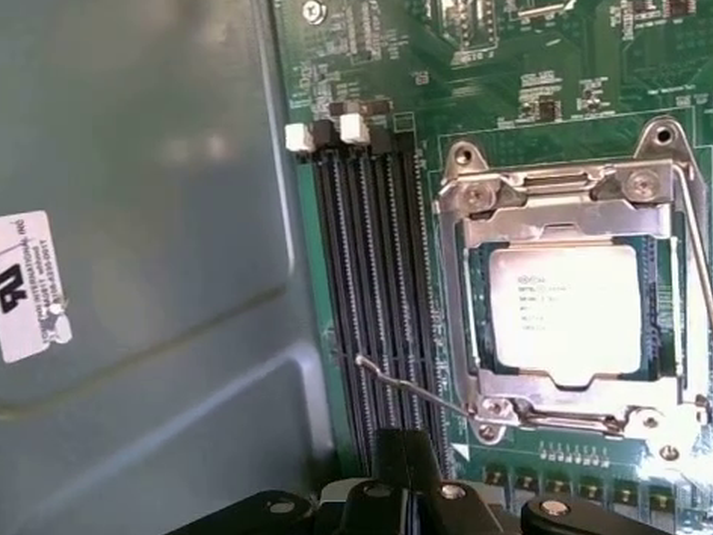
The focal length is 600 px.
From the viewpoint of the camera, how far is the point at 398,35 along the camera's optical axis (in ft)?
0.62

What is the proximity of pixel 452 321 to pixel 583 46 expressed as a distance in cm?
9.3

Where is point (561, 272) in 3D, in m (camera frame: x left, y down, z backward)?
(-0.060, 0.002, -0.175)

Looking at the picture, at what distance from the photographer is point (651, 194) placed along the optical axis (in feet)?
0.53

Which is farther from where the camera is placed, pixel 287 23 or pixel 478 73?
pixel 287 23

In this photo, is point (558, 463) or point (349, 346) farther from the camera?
point (349, 346)

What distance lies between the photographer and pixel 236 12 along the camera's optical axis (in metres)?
0.19

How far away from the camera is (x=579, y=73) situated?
0.17 meters

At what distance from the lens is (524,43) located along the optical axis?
0.17 meters

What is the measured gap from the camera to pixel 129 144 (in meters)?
0.15

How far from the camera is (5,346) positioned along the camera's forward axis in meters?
0.12

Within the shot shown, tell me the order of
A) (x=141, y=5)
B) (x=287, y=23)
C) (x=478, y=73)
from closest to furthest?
1. (x=141, y=5)
2. (x=478, y=73)
3. (x=287, y=23)

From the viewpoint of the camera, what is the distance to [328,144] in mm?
188

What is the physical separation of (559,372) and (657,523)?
59 millimetres

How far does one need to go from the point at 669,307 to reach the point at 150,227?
0.15m

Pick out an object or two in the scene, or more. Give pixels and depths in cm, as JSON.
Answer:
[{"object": "socket", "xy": [568, 410], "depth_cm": 18.5}, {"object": "cpu", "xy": [568, 310], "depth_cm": 17.6}]

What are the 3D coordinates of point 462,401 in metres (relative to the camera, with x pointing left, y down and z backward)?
(-0.037, 0.047, -0.207)

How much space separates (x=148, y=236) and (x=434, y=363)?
10.5 cm
